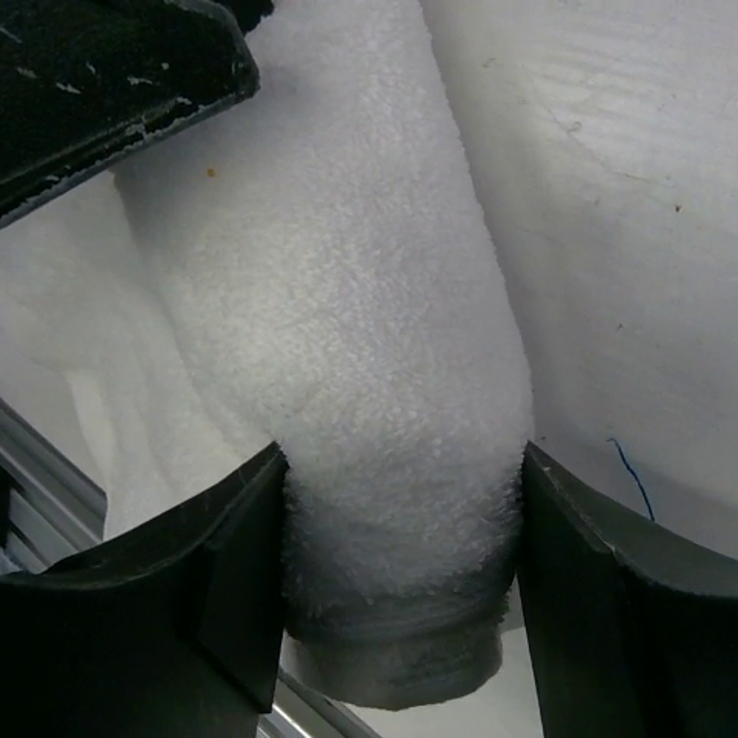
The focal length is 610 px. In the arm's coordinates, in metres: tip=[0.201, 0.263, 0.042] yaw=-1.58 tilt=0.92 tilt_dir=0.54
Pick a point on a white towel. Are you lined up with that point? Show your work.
White towel: at (314, 242)
Spot straight below the gripper: (404, 451)
Gap right in the picture ≈ -0.002 m
Gap up in the picture ≈ 0.048 m
Picture right, in the arm's axes = (cos(yaw), sin(yaw)) = (cos(-1.58), sin(-1.58)) = (-0.009, -1.000)
Picture up, in the arm's axes = (-sin(yaw), cos(yaw)) = (1.000, -0.009)
Move = gap right × picture right + gap up × picture up = -0.002 × (-0.009, -1.000) + 0.048 × (1.000, -0.009) = (0.048, 0.002) m
Goal = tip + move = (0.201, 0.263) + (0.048, 0.002) = (0.249, 0.265) m
Distance to move = √(0.048² + 0.002²) = 0.048 m
Lined up (within 0.02 m)? 0.048 ≥ 0.02, so no
